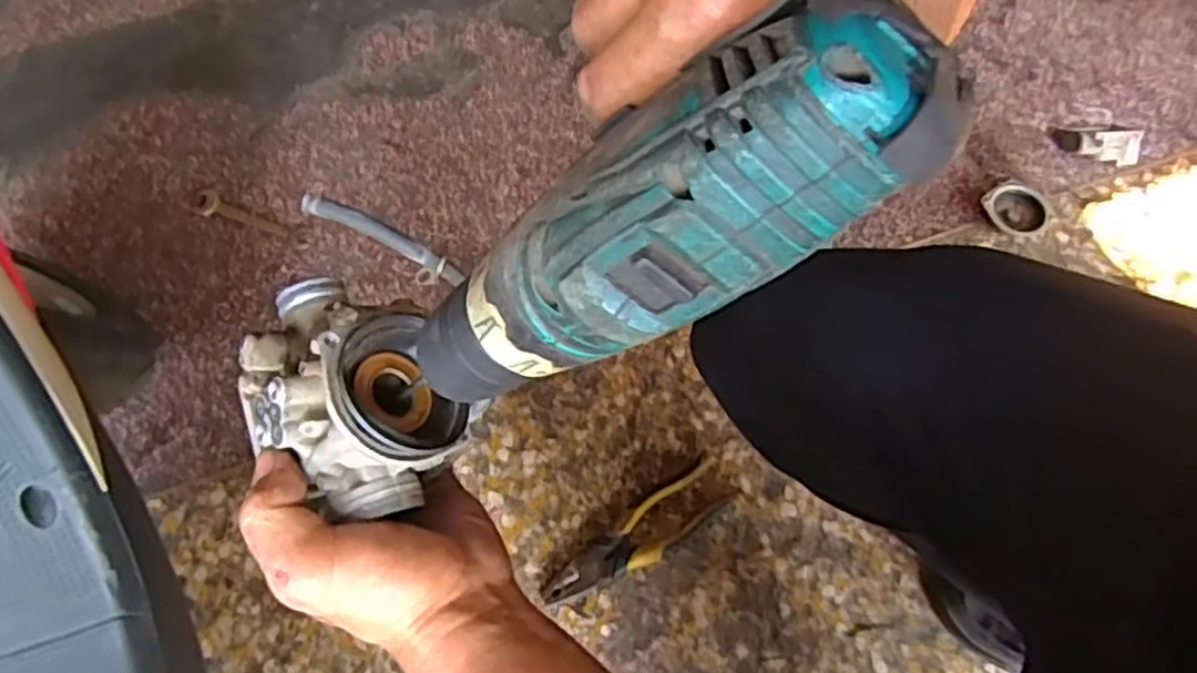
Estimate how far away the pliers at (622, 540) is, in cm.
69.4
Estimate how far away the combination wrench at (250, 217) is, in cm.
88.9
